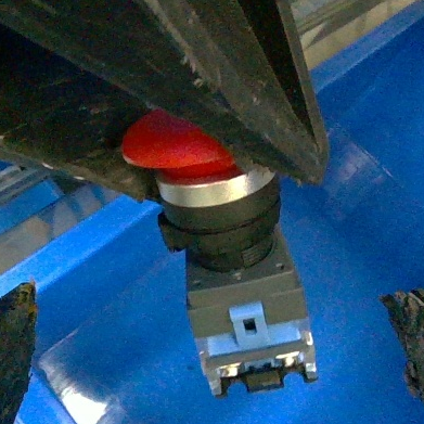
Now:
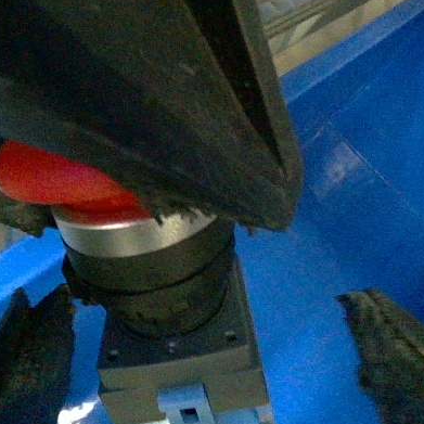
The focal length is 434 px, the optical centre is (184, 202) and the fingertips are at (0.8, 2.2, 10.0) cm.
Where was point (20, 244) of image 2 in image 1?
[78, 228]
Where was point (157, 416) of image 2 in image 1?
[226, 329]
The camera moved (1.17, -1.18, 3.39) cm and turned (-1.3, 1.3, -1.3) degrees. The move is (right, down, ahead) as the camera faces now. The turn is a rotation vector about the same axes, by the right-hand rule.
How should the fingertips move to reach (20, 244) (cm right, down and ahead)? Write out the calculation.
Match in image 1: (78, 228)
Lens distortion: small
Corrected for the turn = (78, 228) rotated by (1.3, -1.3, 1.3) degrees = (67, 216)
Parallax in x = 67 − 20 = 47 px
Pixels from centre = 67 − 184 = -117 px
Depth = (focal length × move right − pixels from centre × move ahead) / parallax = (434 × 1.17 − (-117) × 3.39) / 47 = (507.78 − (-396.63)) / 47 = 904.41 / 47 = 19.2 cm
Right of the camera = (x − centre x) × depth / focal length = (20 − 184) × 19.2 / 434 = -7.3 cm
Down from the camera = (y − centre y) × depth / focal length = (244 − 202) × 19.2 / 434 = 1.9 cm
Offset = (right, down, depth) − fingertips = (-7.3, 1.9, 19.2) − (0.8, 2.2, 10.0) = (-8.1, -0.3, 9.2) cm
Between the fingers? no
